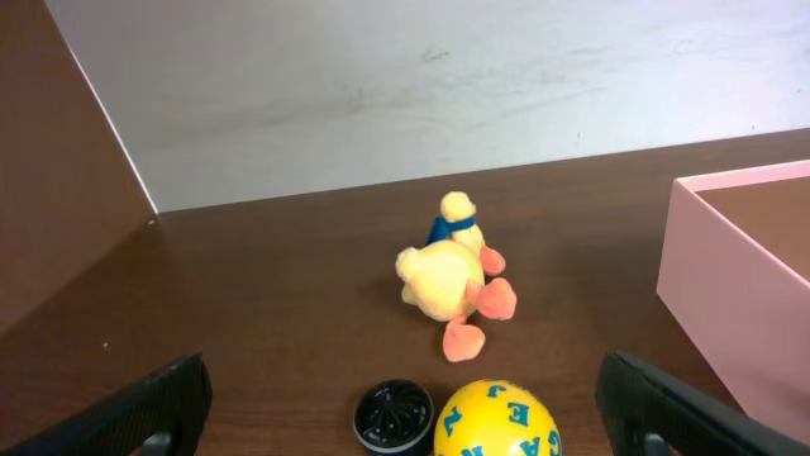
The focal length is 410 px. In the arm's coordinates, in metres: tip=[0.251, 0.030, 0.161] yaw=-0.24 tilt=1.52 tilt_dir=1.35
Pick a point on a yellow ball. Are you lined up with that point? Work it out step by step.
Yellow ball: pixel (496, 422)
Spot straight below the gripper: below the image
Offset right in the image ≈ 0.026 m
Offset up in the image ≈ 0.067 m
Image right, in the arm's axes = (cos(yaw), sin(yaw)) = (cos(-0.24), sin(-0.24)) = (0.971, -0.238)
Image up, in the arm's axes = (-sin(yaw), cos(yaw)) = (0.238, 0.971)
Move = offset right × image right + offset up × image up = 0.026 × (0.971, -0.238) + 0.067 × (0.238, 0.971) = (0.041, 0.059) m
Goal = tip + move = (0.251, 0.030) + (0.041, 0.059) = (0.292, 0.089) m
Distance to move = √(0.041² + 0.059²) = 0.072 m
Lined up (within 0.02 m)? 0.072 ≥ 0.02, so no
